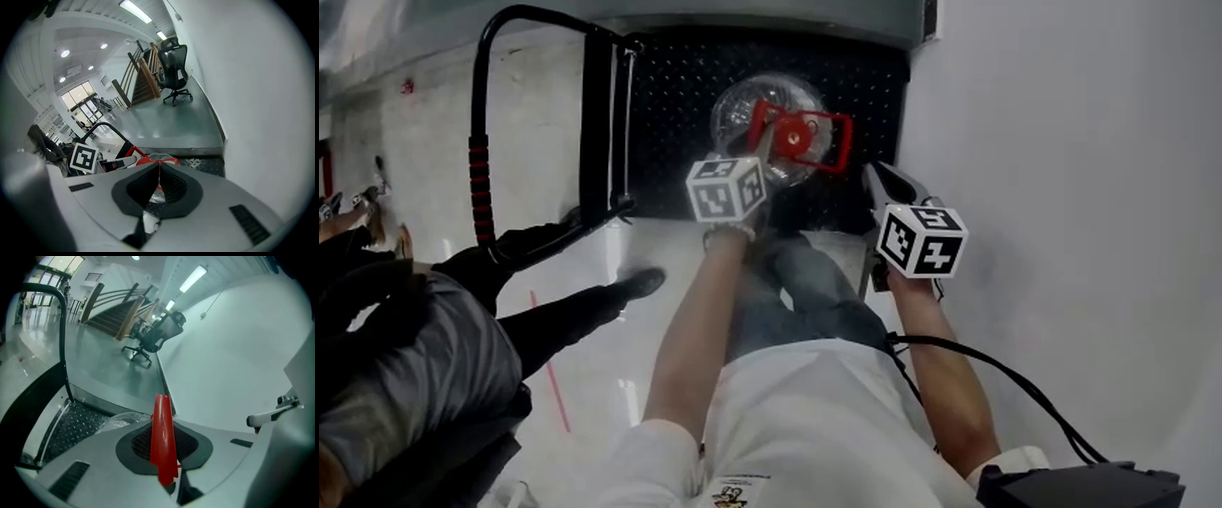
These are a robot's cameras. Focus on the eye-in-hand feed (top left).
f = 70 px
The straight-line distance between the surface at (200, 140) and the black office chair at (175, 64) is 1044 millimetres.
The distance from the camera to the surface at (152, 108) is 1630 millimetres.
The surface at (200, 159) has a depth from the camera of 568 millimetres.
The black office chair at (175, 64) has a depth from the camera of 842 millimetres.
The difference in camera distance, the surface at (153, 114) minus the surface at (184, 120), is 500 millimetres.
